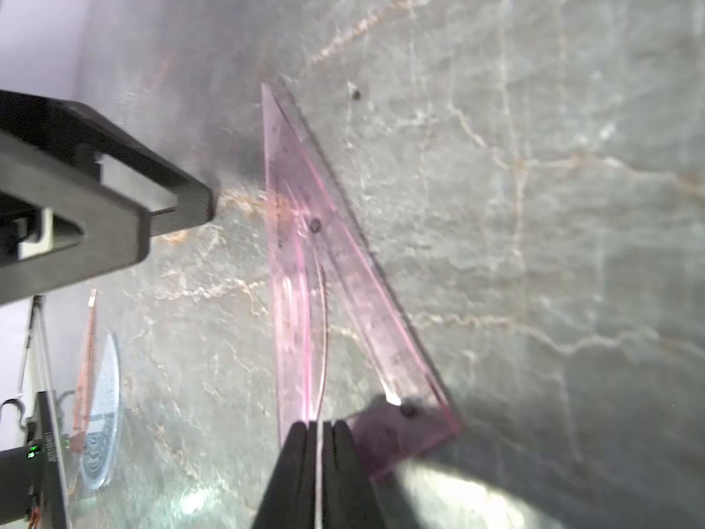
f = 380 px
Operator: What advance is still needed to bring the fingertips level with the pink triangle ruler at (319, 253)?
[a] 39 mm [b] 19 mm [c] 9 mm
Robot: a
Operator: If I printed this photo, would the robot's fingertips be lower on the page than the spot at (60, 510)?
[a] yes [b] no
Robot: b
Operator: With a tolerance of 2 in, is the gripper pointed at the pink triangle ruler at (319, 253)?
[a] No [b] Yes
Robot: b
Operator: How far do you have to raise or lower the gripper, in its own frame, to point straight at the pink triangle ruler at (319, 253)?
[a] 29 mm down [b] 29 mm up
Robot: b
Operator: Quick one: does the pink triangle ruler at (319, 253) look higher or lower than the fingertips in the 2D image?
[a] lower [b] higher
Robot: b
